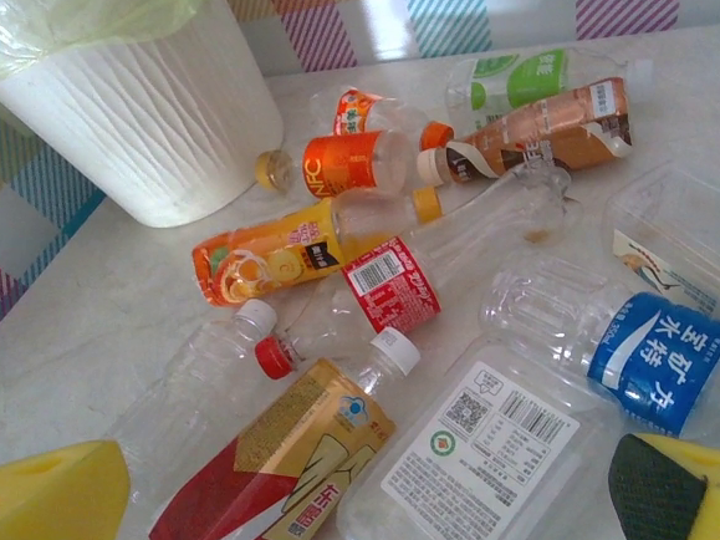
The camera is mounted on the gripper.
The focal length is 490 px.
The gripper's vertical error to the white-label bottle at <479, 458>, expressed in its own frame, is 11.2 centimeters down.
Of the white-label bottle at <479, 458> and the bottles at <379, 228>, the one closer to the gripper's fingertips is the white-label bottle.
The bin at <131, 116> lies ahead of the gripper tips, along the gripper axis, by 38.1 centimeters.
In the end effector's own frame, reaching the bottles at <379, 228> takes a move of 1.1 centimeters to the right, 5.7 centimeters down and 28.1 centimeters forward.
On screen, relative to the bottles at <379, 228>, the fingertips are lower.
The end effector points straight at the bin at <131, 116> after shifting 20.7 centimeters to the left and 1.2 centimeters up.
